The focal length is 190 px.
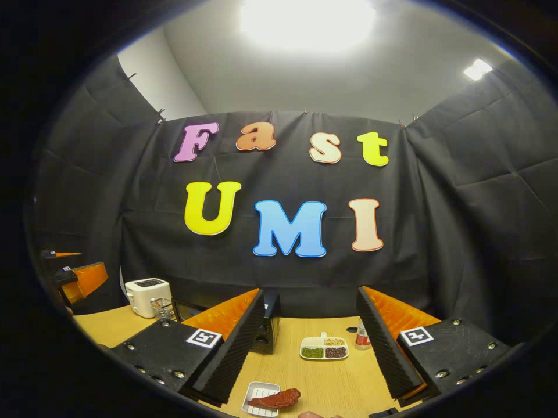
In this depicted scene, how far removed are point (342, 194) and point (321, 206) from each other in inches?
4.92

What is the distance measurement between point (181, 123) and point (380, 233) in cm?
143.0

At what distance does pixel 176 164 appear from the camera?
3.223ft

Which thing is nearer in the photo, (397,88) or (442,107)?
(442,107)

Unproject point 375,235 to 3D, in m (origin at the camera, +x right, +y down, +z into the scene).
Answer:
(0.447, 0.144, 0.777)

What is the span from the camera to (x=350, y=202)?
32.77 inches

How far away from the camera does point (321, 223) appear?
824 millimetres

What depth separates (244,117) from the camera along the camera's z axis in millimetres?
1029

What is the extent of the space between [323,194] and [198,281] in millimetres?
789

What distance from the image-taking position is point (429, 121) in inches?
27.81

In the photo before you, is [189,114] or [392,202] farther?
[189,114]

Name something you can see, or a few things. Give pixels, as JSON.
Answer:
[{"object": "small tray", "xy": [264, 389]}]

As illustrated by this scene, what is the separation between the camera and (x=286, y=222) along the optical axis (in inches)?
33.14

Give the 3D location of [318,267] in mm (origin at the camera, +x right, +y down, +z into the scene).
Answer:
(167, 297, 773)

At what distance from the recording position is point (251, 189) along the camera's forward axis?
0.90 m

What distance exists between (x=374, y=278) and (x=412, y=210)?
17.51 inches

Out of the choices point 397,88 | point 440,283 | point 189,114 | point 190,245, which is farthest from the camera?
point 189,114

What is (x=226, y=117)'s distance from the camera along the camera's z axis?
1039 mm
